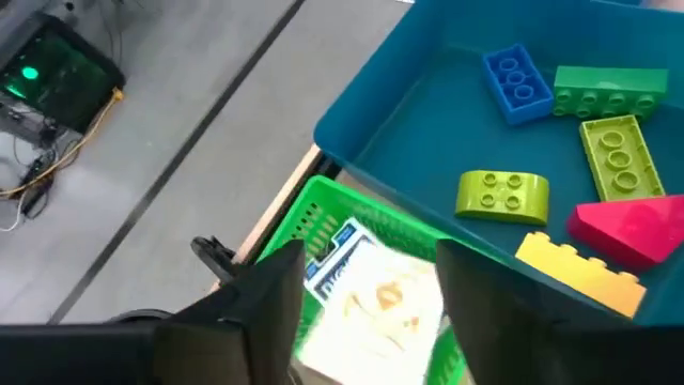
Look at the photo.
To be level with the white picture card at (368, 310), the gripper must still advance 9.2 centimeters.
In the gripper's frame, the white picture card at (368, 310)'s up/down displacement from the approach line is 9.4 centimeters down.
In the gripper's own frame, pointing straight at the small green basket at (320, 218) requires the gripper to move down.
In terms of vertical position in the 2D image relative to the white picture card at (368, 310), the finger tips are further up.
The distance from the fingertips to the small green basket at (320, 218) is 17.1 centimeters.
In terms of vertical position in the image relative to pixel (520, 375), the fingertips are further up.
